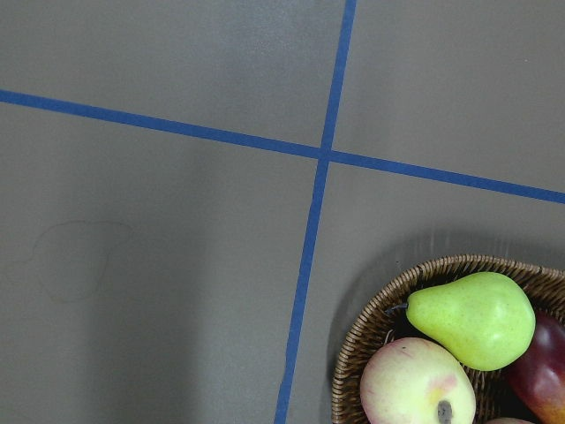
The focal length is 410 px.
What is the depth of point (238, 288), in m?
0.353
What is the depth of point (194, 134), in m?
0.352
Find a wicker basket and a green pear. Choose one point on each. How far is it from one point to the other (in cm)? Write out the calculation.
Wicker basket: pixel (375, 329), depth: about 34.7 cm
Green pear: pixel (479, 315), depth: about 30.3 cm
Gap across the image: about 7.1 cm
Depth gap = 34.7 - 30.3 = 4.4 cm
Straight-line distance = sqrt(gap across the image^2 + depth gap^2) = sqrt(7.1^2 + 4.4^2) = 8.4 cm
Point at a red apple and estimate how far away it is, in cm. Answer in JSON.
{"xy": [536, 374], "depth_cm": 31.4}
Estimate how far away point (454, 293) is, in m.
0.319
